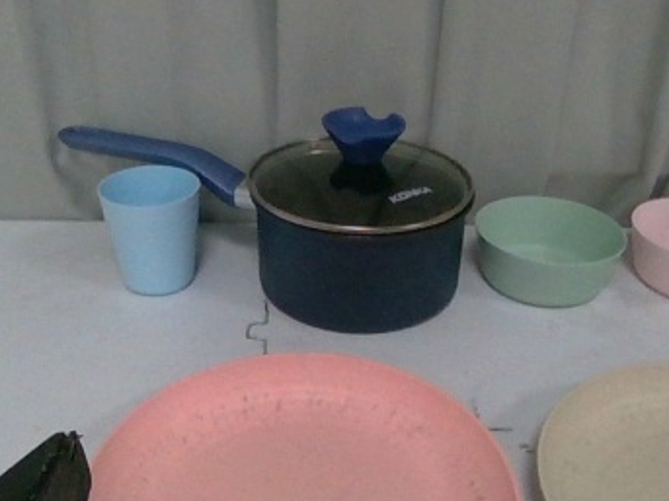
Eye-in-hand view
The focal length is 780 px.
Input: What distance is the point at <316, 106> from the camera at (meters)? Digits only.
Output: 0.635
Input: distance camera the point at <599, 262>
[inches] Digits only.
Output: 23.2
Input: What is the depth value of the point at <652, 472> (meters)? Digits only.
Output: 0.446
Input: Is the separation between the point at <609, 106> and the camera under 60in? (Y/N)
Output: Y
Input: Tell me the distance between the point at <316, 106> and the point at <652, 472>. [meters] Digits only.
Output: 0.367
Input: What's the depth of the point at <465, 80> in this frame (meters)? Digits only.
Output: 0.628
